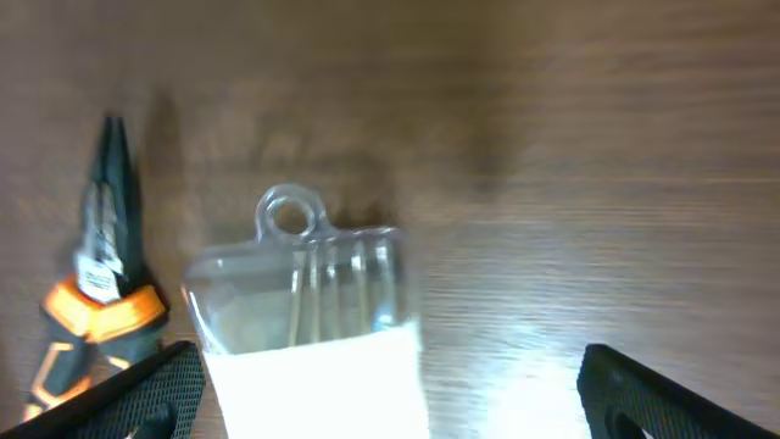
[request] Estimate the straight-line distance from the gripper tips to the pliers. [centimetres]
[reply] 11.0 cm
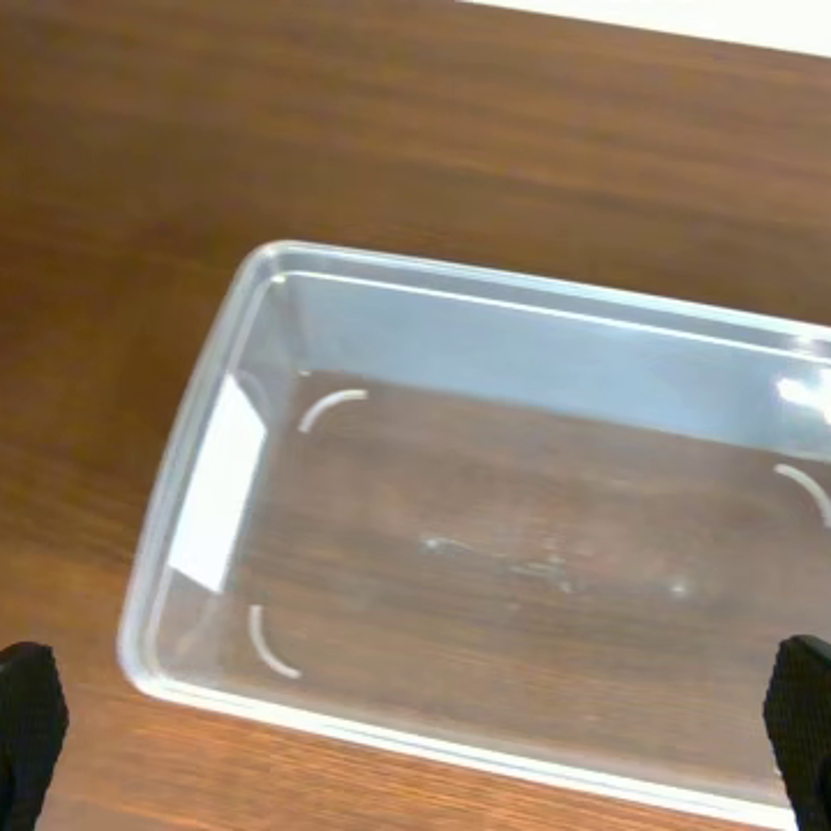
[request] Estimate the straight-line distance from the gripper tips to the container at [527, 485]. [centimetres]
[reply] 29.1 cm
